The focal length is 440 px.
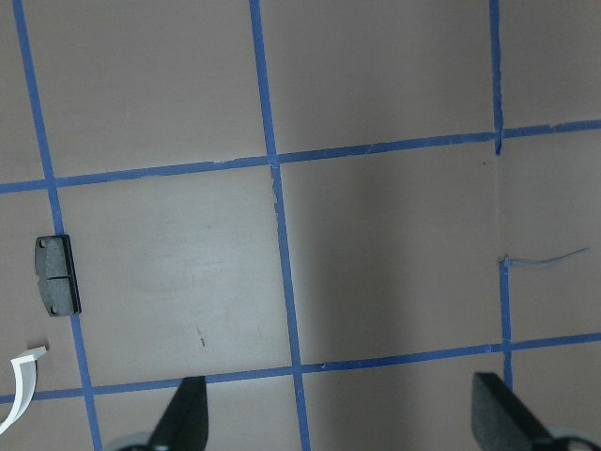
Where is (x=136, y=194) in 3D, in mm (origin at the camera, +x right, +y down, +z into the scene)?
(-178, -36, 467)

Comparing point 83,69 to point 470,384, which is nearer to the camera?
point 83,69

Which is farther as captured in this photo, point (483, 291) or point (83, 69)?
point (483, 291)

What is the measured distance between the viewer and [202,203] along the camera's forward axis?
46.9 centimetres

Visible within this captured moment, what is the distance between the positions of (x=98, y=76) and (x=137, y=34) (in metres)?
0.060

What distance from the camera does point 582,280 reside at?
48.7 cm

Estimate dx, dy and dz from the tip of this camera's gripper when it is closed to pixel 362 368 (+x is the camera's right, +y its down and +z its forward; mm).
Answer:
(56, 104, 337)

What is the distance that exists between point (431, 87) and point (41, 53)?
404 millimetres

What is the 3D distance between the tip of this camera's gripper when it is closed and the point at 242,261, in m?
0.328

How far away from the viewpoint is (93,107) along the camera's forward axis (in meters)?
0.454

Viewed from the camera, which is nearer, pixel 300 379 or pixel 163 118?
pixel 163 118

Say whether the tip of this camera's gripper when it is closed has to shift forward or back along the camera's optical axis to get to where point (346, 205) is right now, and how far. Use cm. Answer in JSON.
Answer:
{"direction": "forward", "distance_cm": 31.1}

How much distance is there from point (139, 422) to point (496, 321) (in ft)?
1.394

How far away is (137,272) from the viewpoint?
478mm

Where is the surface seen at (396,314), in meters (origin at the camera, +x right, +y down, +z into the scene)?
(0.105, 0.098, 0.489)

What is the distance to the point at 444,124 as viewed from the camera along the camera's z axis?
460 millimetres

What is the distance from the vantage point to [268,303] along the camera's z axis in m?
0.485

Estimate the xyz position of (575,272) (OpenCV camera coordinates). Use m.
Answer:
(0.304, 0.051, 0.485)

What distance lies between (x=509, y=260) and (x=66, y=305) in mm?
489

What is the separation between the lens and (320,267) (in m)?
0.480

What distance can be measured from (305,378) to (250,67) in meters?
0.346

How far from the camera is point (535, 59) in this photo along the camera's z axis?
0.452m

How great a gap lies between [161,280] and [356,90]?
0.960 feet

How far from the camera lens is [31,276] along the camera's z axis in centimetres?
47.7

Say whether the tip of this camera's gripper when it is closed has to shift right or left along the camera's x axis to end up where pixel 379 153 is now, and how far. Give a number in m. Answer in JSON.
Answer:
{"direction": "right", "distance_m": 0.069}
